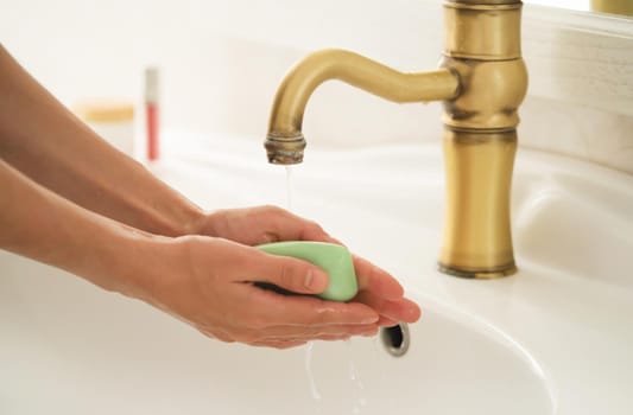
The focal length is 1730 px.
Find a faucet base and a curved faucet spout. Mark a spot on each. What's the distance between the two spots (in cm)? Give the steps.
Faucet base: at (478, 203), depth ≈ 136.0 cm
Curved faucet spout: at (353, 75), depth ≈ 128.6 cm
Offset in the image plane ≈ 13.8 cm
Depth offset = 136.0 - 128.6 = 7.4 cm
Total distance = √(offset in the image plane² + depth offset²) = √(13.8² + 7.4²) = 15.7 cm
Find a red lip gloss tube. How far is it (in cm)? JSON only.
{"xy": [152, 113], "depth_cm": 177.4}
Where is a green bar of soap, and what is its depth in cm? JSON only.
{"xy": [323, 261], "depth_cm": 118.3}
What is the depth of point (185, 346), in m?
1.423
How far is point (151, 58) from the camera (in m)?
2.048
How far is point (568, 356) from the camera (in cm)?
123.1
